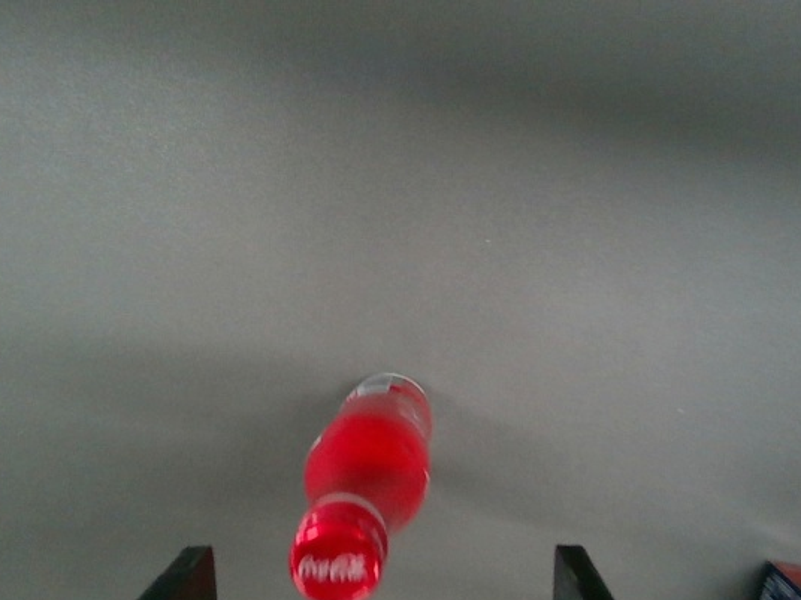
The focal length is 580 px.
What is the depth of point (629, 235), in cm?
30.4
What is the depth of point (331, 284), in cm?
31.0
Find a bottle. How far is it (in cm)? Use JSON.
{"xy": [366, 466], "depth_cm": 19.2}
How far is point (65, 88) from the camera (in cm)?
29.9
